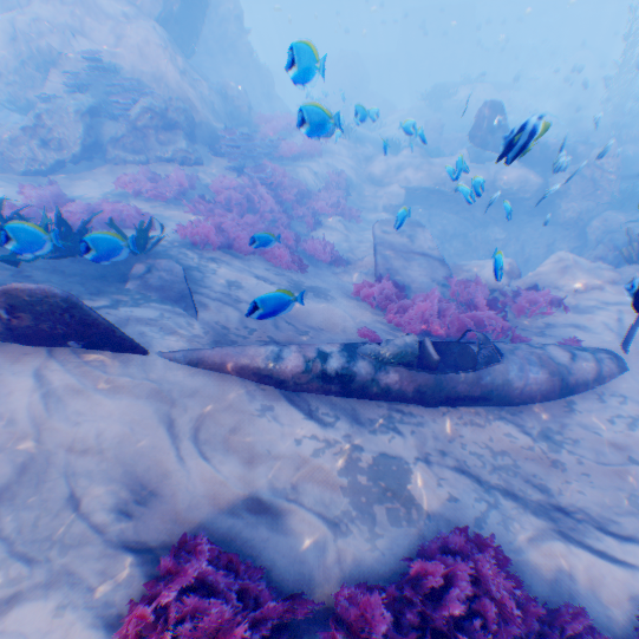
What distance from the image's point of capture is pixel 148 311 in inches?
241

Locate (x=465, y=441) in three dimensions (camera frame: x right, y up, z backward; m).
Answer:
(2.28, -1.91, -5.74)

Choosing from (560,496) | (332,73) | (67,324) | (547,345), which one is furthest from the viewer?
(332,73)

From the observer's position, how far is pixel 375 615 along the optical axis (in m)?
3.17

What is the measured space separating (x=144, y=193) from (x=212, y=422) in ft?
32.5

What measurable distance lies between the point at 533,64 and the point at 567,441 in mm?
60199

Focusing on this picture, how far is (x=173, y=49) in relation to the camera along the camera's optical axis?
16886 mm

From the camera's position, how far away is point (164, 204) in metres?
12.4

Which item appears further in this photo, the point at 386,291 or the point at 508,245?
the point at 508,245

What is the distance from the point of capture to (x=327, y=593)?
12.0 feet

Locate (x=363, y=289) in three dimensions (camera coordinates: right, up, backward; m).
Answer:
(1.04, 0.67, -8.98)

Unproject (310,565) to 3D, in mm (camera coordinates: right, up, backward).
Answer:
(-100, -2593, -3831)

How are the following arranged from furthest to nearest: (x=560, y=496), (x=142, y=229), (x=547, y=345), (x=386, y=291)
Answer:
1. (x=386, y=291)
2. (x=142, y=229)
3. (x=547, y=345)
4. (x=560, y=496)

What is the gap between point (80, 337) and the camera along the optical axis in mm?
4961

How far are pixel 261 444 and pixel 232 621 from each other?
204 centimetres

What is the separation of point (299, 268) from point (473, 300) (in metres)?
4.59

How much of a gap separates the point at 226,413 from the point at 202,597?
85.9 inches

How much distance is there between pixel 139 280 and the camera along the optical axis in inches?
271

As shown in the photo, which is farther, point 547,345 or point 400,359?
point 547,345

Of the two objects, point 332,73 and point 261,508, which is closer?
point 261,508

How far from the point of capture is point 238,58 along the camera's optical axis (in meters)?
27.3

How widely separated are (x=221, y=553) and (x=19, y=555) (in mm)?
1783

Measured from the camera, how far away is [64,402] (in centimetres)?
443
